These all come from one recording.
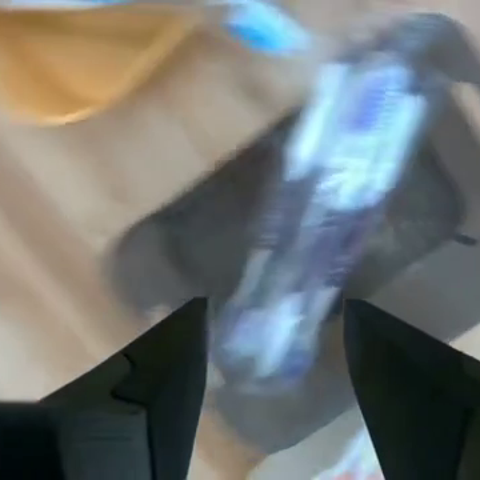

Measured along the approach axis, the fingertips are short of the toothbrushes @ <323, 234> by 10.4 cm.
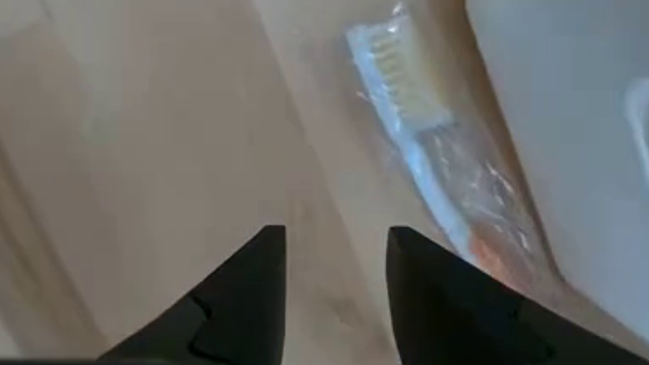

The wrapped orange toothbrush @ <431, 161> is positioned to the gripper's right.
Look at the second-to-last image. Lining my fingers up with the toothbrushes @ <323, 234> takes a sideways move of 3.2 cm to the right.
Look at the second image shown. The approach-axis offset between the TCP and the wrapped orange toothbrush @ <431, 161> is 4.8 cm.
